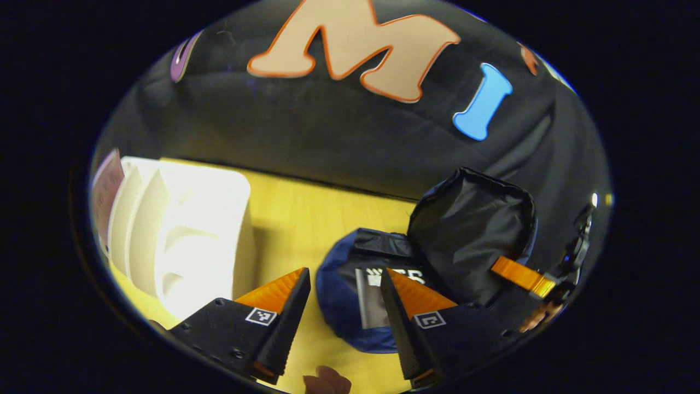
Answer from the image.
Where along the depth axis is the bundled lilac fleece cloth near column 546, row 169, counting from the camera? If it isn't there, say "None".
None
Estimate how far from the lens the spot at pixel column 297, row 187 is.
50.8 cm
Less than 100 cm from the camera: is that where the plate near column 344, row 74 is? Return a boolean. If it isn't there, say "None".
None
